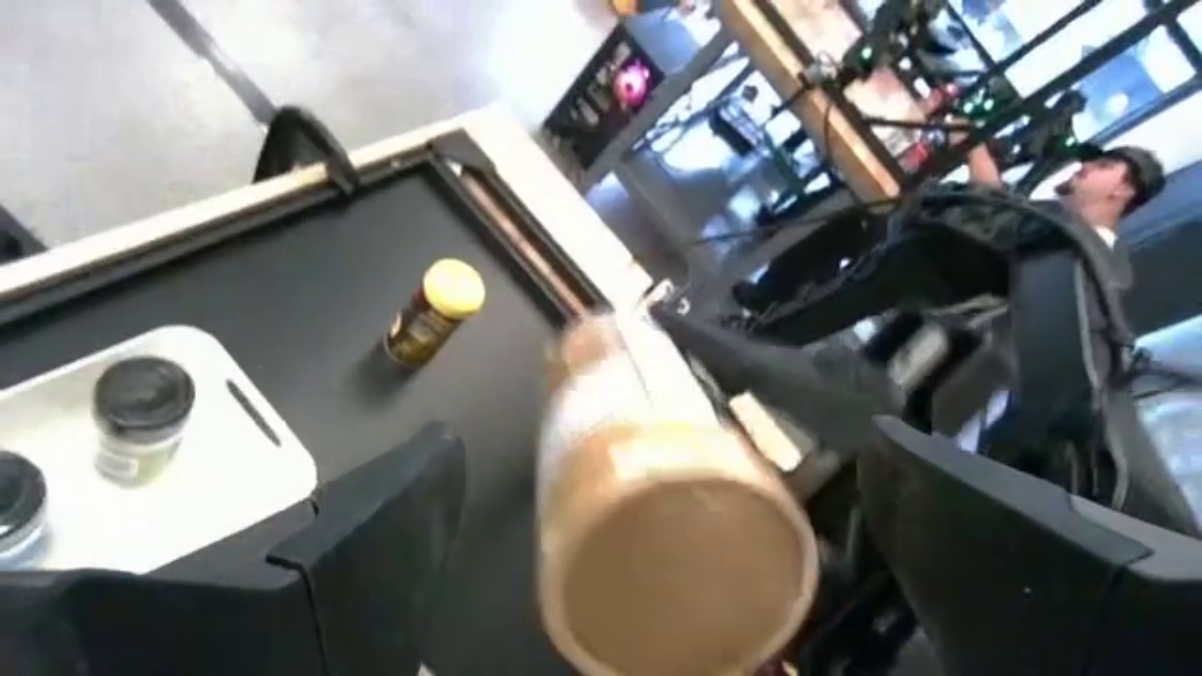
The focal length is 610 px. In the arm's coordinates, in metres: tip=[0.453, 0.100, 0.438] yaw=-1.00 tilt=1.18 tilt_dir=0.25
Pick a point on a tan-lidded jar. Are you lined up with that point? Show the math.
Tan-lidded jar: pixel (678, 551)
Where the gripper would land, going straight down: (612, 481)
Error right in the image ≈ 0.020 m
Error up in the image ≈ -0.008 m
Image right, in the arm's axes = (cos(yaw), sin(yaw)) = (cos(-1.00), sin(-1.00)) = (0.540, -0.841)
Image up, in the arm's axes = (-sin(yaw), cos(yaw)) = (0.841, 0.540)
Move = error right * image right + error up * image up = 0.020 * (0.540, -0.841) + (-0.008) * (0.841, 0.540) = (0.004, -0.021) m
Goal = tip + move = (0.453, 0.100) + (0.004, -0.021) = (0.457, 0.079) m
Length of the move = sqrt(0.004^2 + (-0.021)^2) = 0.021 m
Lined up (within 0.02 m)? 0.021 >= 0.02, so no
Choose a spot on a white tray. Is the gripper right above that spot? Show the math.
White tray: pixel (235, 477)
Where the gripper would land, going straight down: (612, 481)
Error right in the image ≈ -0.045 m
Error up in the image ≈ 0.152 m
Image right, in the arm's axes = (cos(yaw), sin(yaw)) = (cos(-1.00), sin(-1.00)) = (0.540, -0.841)
Image up, in the arm's axes = (-sin(yaw), cos(yaw)) = (0.841, 0.540)
Move = error right * image right + error up * image up = -0.045 * (0.540, -0.841) + 0.152 * (0.841, 0.540) = (0.104, 0.120) m
Goal = tip + move = (0.453, 0.100) + (0.104, 0.120) = (0.557, 0.220) m
Length of the move = sqrt(0.104^2 + 0.120^2) = 0.159 m
Lined up (within 0.02 m)? 0.159 >= 0.02, so no
